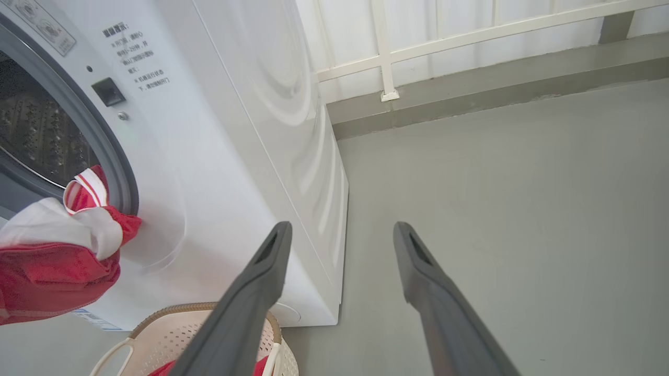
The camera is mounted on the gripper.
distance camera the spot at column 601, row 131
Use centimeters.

71.2 centimeters

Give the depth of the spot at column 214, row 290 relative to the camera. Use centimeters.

41.9 centimeters

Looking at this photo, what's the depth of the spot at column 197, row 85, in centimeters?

20.4 centimeters

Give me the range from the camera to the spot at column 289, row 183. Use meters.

0.351 meters

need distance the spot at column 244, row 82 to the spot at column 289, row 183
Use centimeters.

13.3 centimeters

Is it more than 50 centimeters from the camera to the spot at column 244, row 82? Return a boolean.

False

